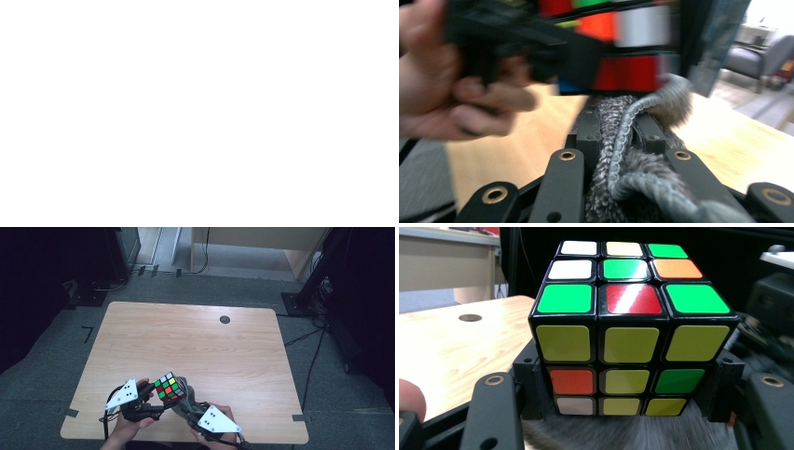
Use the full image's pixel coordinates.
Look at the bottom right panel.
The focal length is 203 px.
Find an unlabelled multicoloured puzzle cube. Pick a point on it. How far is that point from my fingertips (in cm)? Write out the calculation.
Where the fingertips would meet: pixel (614, 342), depth ≈ 11.2 cm
Unlabelled multicoloured puzzle cube: pixel (623, 330), depth ≈ 6.5 cm
Forward = object depth - fingertip depth = 6.5 - 11.2 = -4.7 cm
Right of the fingertips ≈ -0.1 cm
Down from the fingertips ≈ -0.4 cm
Distance = sqrt(forward^2 + right^2 + down^2) = sqrt((-4.7)^2 + (-0.1)^2 + (-0.4)^2) = 4.7 cm
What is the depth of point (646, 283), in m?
0.08
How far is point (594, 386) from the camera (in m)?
0.09
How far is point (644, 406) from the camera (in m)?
0.09
